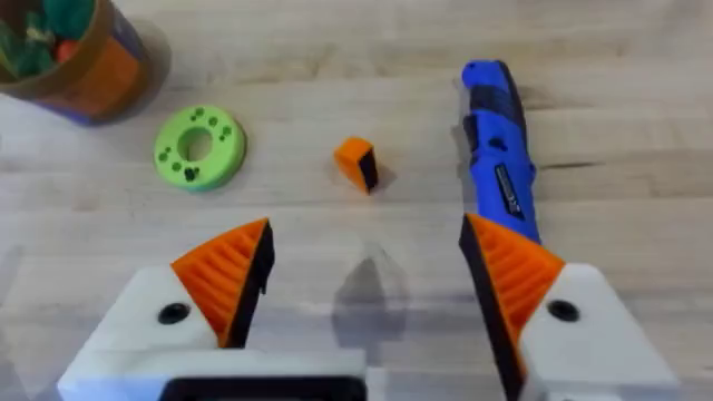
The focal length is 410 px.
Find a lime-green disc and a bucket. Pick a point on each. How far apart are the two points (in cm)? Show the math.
Lime-green disc: at (198, 176), depth ≈ 40.1 cm
Bucket: at (93, 85), depth ≈ 39.3 cm
Offset across the image ≈ 13.3 cm
Depth offset = 40.1 - 39.3 = 0.8 cm
Distance = sqrt(offset across the image^2 + depth offset^2) = sqrt(13.3^2 + 0.8^2) = 13.3 cm
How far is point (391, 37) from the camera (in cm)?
44.3
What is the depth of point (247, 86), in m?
0.445
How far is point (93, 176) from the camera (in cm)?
43.4
